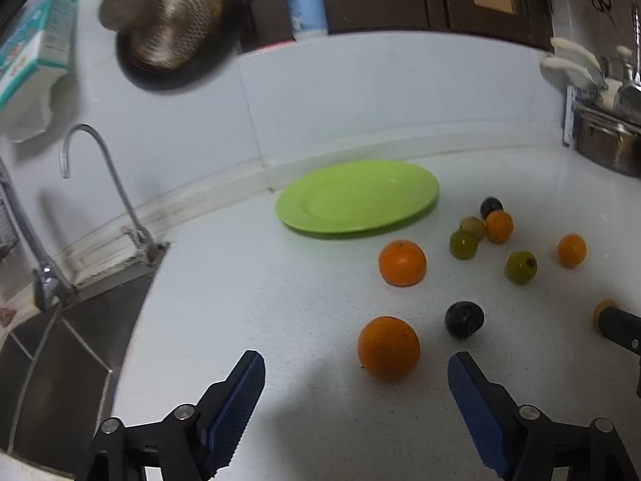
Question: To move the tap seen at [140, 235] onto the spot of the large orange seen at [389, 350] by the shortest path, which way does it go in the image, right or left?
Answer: right

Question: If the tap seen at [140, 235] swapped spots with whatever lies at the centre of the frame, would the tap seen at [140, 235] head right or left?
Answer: right

